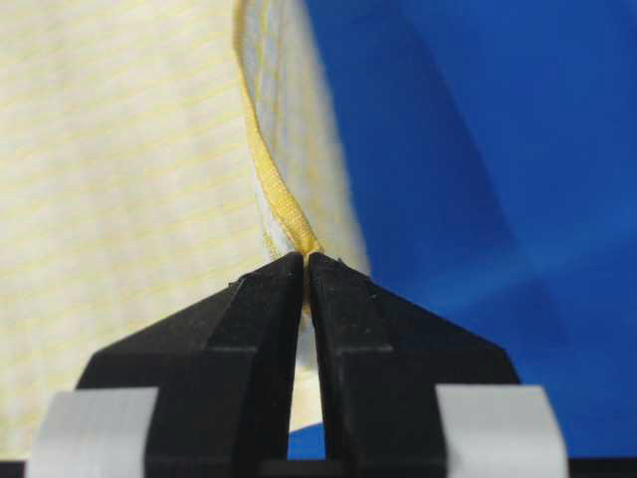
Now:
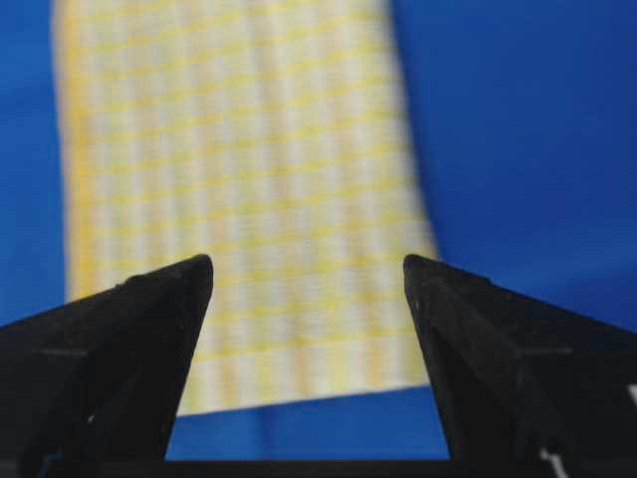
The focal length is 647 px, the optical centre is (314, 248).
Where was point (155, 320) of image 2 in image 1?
on the gripper
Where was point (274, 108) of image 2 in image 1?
[132, 210]
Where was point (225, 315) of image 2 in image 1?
hidden
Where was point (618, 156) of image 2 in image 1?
[429, 226]
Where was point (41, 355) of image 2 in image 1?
on the gripper
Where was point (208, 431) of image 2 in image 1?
out of view
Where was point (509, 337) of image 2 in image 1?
on the gripper
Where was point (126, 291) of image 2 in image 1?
on the gripper
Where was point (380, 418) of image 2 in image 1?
out of view
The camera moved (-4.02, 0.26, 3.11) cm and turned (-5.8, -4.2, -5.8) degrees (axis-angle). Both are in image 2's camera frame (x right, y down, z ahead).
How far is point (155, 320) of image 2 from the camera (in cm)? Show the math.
Same point in image 1: it moves with the camera, so can't triangulate
Depth ≈ 11.2 cm
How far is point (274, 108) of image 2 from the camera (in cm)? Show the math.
Same point in image 1: (132, 210)
Lens distortion: small
With the camera's turn undone = (132, 210) rotated by (5.8, 4.2, 5.8) degrees = (188, 129)
Shift in x = 188 - 274 = -86 px
Pixels from centre = 188 - 314 = -126 px
Depth = (focal length · move right - pixels from centre · move ahead) / shift = (647 · (-4.02) - (-126) · 3.11) / (-86) = (-2600.94 - (-391.86)) / (-86) = -2209.08 / (-86) = 25.7 cm
